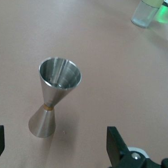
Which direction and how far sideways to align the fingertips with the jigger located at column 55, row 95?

Left 3 mm

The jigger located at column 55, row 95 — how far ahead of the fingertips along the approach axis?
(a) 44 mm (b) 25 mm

(b)

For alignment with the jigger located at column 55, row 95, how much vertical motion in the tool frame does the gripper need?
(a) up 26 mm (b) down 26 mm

(a)

